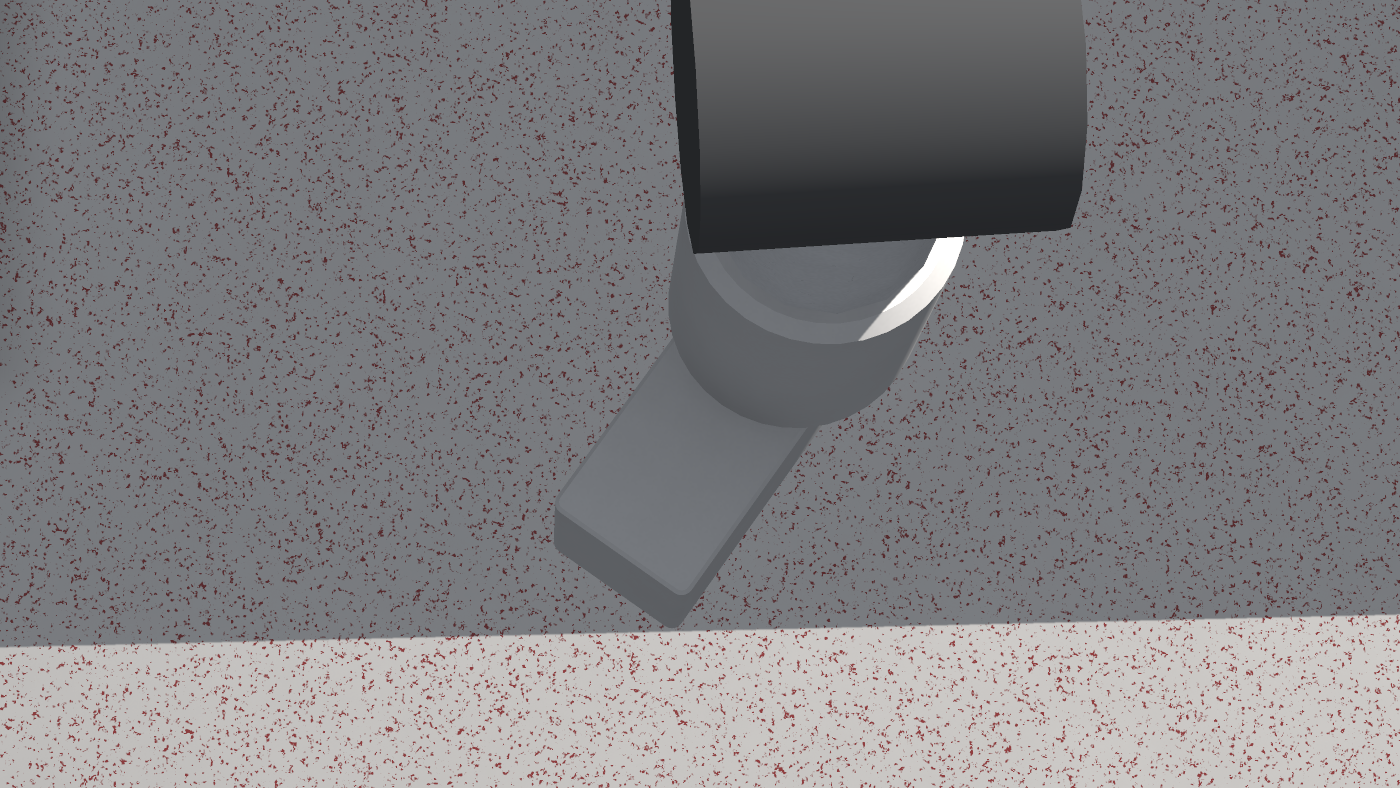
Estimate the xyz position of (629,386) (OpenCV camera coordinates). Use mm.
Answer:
(-38, -4, 1610)

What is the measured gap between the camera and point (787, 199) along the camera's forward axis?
45.1 centimetres

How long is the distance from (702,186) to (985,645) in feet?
3.82

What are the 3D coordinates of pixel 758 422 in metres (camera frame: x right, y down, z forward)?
(0.012, 0.006, 0.606)

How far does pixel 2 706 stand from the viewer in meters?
1.56

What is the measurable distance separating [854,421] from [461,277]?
0.736 ft

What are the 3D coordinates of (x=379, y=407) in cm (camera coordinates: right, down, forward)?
(-17.0, 0.7, 160.1)

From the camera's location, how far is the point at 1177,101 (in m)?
1.66

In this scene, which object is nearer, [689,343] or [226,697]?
[689,343]

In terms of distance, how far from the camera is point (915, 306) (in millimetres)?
537

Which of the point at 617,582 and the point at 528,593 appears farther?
the point at 528,593

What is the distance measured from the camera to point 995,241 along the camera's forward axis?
5.365 feet

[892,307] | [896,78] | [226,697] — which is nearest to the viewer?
[896,78]

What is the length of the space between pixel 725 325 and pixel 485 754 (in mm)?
1044

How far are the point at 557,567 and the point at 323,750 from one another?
154 millimetres

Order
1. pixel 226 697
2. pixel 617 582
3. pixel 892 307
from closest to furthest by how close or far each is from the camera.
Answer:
pixel 892 307, pixel 617 582, pixel 226 697

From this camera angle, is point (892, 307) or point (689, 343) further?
point (689, 343)

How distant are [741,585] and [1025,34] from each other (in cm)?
115.7

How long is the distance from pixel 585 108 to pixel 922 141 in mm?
1201

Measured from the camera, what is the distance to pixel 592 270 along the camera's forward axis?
1621 millimetres

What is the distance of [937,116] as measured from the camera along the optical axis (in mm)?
446

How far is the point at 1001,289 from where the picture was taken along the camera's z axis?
163.0 cm

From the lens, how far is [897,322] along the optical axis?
0.54 m
